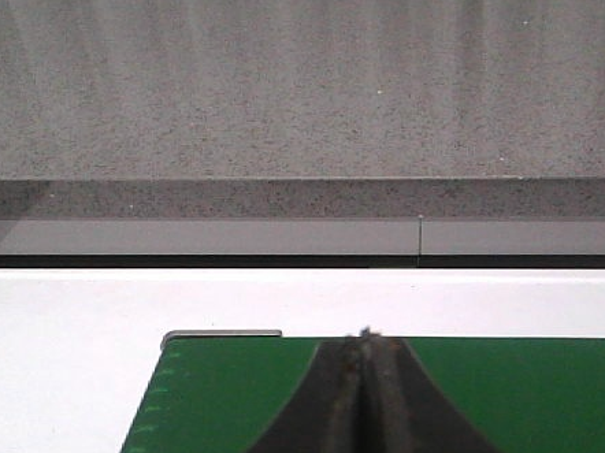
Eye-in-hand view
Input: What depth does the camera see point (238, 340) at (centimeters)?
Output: 44 centimeters.
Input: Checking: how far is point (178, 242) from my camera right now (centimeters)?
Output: 63 centimeters.
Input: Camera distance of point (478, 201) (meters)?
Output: 0.55 meters.
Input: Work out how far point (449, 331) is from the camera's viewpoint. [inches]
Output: 21 inches.
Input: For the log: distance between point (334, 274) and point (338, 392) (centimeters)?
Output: 51 centimeters.
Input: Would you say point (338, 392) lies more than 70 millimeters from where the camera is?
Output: Yep.
